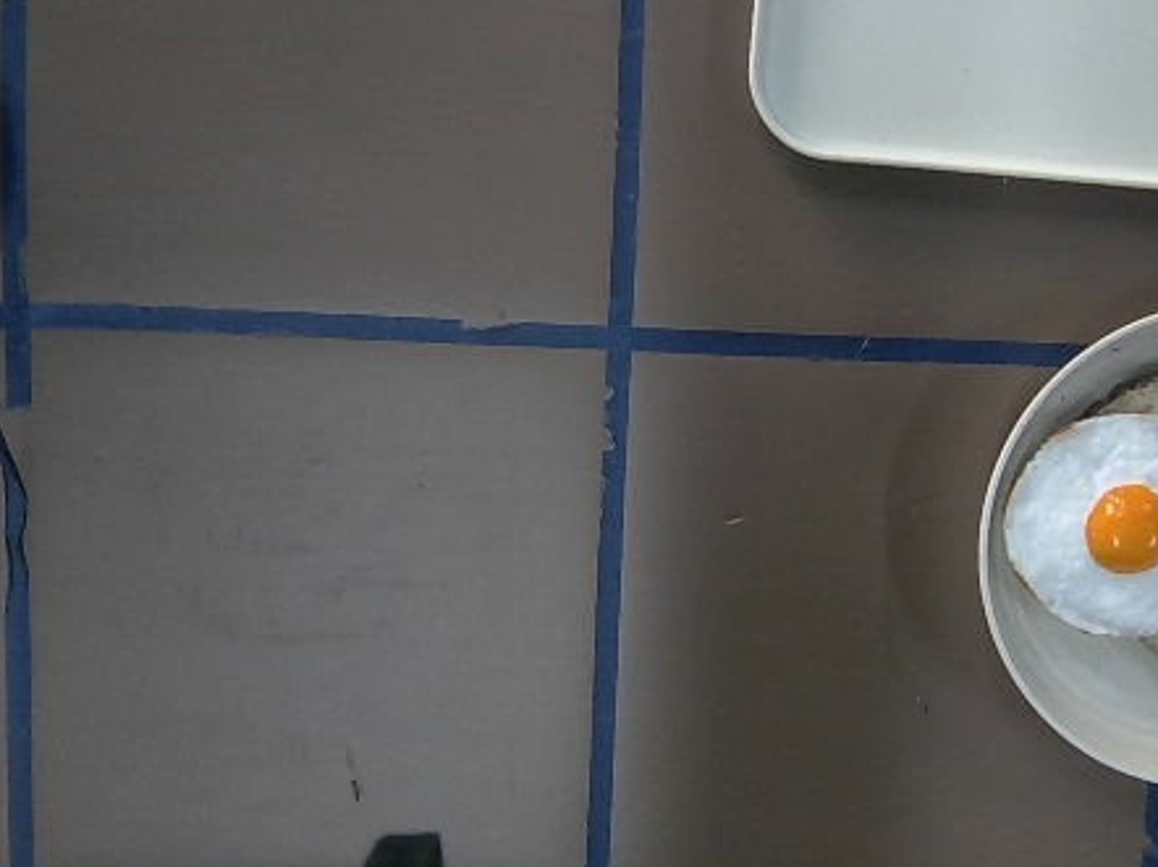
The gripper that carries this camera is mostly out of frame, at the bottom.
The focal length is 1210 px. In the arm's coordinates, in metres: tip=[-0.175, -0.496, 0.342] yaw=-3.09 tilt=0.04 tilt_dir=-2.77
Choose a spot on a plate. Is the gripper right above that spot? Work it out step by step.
Plate: pixel (1083, 687)
Spot straight below the gripper: (707, 489)
Gap right in the picture ≈ 0.157 m
Gap up in the picture ≈ -0.084 m
Picture right, in the arm's axes = (cos(yaw), sin(yaw)) = (cos(-3.09), sin(-3.09)) = (-0.999, -0.052)
Picture up, in the arm's axes = (-sin(yaw), cos(yaw)) = (0.052, -0.999)
Move = gap right × picture right + gap up × picture up = 0.157 × (-0.999, -0.052) + (-0.084) × (0.052, -0.999) = (-0.161, 0.076) m
New position = tip + move = (-0.175, -0.496) + (-0.161, 0.076) = (-0.336, -0.420) m
Length of the move = √((-0.161)² + 0.076²) = 0.178 m
Lined up (within 0.02 m)? 0.178 ≥ 0.02, so no
